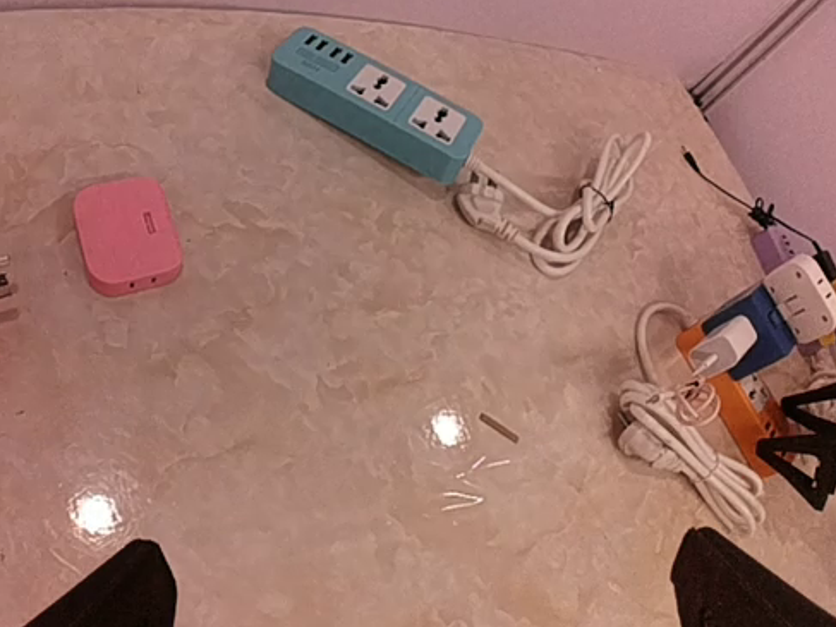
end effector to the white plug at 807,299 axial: 285 millimeters
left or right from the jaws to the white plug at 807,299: Right
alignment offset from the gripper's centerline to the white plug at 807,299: 302 millimeters to the right, then 105 millimeters down
